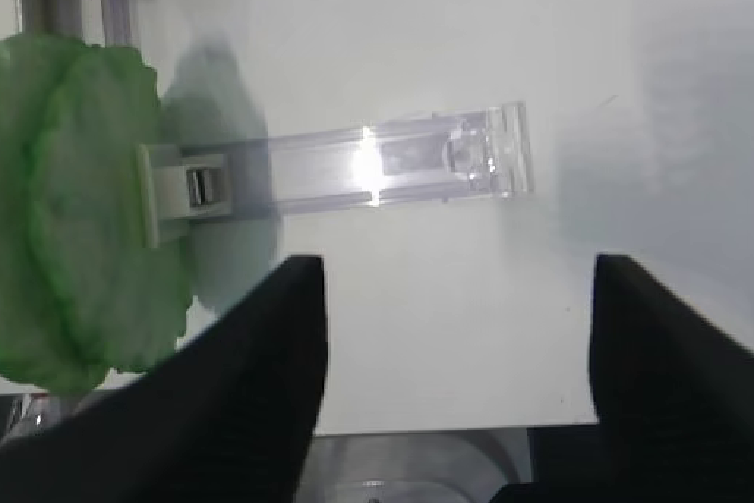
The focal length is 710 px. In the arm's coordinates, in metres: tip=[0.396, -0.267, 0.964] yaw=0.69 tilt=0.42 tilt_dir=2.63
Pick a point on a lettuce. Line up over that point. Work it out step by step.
Lettuce: at (75, 214)
Spot straight below the gripper: (524, 241)
Gap right in the picture ≈ -0.129 m
Gap up in the picture ≈ 0.016 m
Picture right, in the arm's axes = (cos(yaw), sin(yaw)) = (cos(0.69), sin(0.69)) = (0.771, 0.637)
Picture up, in the arm's axes = (-sin(yaw), cos(yaw)) = (-0.637, 0.771)
Move = gap right * picture right + gap up * picture up = -0.129 * (0.771, 0.637) + 0.016 * (-0.637, 0.771) = (-0.110, -0.070) m
Goal = tip + move = (0.396, -0.267) + (-0.110, -0.070) = (0.286, -0.337) m
Distance to move = sqrt((-0.110)^2 + (-0.070)^2) = 0.130 m
Lined up before the move (within 0.02 m)? 0.130 >= 0.02, so no
